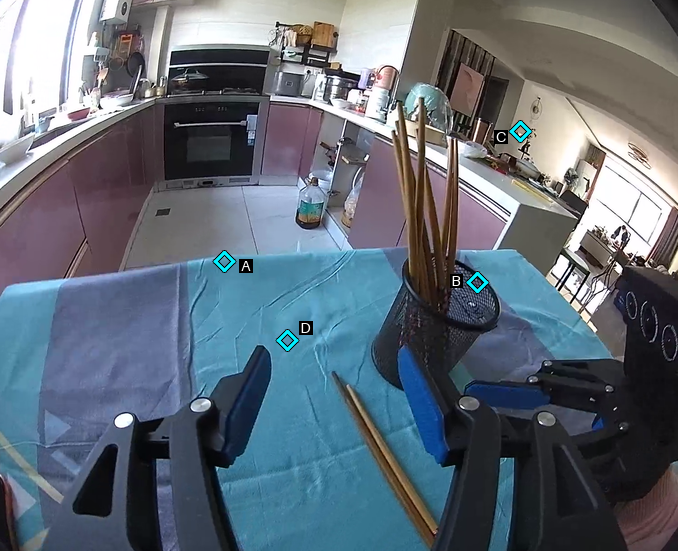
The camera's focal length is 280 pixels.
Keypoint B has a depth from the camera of 226 mm.
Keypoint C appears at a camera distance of 3493 mm.
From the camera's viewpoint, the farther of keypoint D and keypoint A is keypoint A.
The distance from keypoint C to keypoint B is 5008 mm.
